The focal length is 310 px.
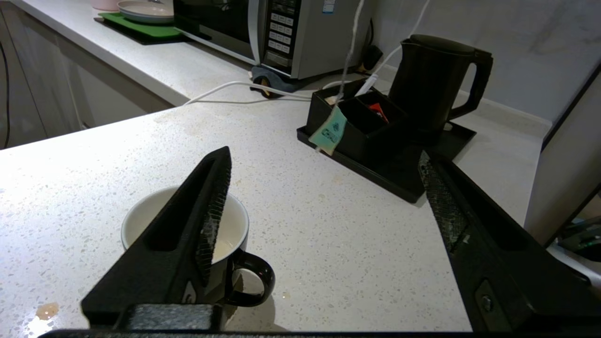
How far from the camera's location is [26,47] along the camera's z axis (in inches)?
48.91

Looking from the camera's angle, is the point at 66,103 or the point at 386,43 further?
the point at 66,103

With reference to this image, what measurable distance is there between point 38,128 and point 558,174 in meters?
2.008

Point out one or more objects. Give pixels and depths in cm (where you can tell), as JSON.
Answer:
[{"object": "kettle", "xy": [430, 84], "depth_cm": 56.5}, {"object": "black tray", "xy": [376, 174], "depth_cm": 47.8}, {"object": "cup", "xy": [232, 221], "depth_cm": 26.4}, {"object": "red packet", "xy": [378, 108]}, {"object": "microwave", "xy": [291, 32], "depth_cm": 67.5}, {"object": "green tag", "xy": [331, 131], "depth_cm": 50.1}]

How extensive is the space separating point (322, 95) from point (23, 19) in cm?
133.4

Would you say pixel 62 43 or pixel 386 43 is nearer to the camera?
pixel 386 43

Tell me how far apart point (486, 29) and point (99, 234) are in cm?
90.7

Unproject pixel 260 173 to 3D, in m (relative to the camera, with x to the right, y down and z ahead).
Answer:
(-0.063, 0.001, 0.459)

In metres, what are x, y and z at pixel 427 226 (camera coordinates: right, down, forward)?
(0.174, 0.075, 0.426)

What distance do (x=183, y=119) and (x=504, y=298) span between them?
21.90 inches

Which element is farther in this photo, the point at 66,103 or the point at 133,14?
the point at 66,103

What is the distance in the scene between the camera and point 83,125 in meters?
1.204

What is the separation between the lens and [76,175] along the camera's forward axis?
39.1 centimetres

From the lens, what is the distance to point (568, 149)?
0.749 metres

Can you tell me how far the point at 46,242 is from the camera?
1.007 feet

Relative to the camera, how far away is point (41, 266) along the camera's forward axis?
0.286 meters

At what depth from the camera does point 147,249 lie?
0.080 m

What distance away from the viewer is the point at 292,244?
36.0 centimetres
